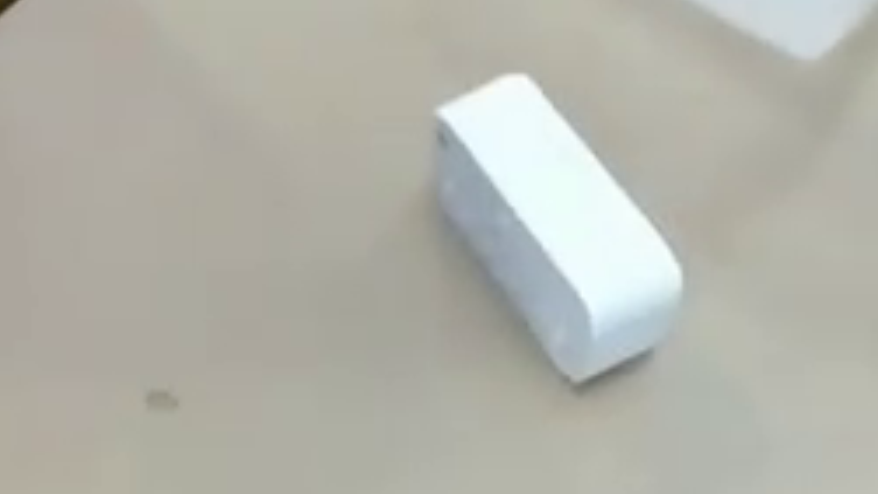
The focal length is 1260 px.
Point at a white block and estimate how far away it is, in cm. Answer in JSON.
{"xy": [554, 232], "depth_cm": 52.4}
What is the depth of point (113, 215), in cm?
62.6
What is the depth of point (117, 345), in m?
0.590
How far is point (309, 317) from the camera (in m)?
0.592
